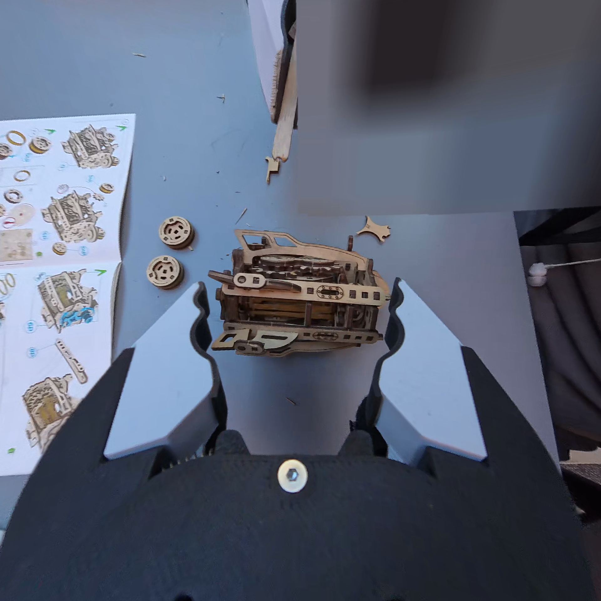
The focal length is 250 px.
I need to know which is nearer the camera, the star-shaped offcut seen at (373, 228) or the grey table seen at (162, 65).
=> the star-shaped offcut
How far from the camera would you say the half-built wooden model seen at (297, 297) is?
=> 12.5 centimeters
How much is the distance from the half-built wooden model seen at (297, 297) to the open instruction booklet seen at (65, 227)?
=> 22.2 centimeters
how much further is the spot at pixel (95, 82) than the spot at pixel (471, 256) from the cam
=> 4.2 centimeters
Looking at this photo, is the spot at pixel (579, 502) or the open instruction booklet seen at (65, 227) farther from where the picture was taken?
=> the spot at pixel (579, 502)
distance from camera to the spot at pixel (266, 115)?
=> 24.2 centimeters
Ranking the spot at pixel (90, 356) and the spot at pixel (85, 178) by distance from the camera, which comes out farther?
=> the spot at pixel (85, 178)
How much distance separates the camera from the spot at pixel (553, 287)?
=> 21.6 centimeters
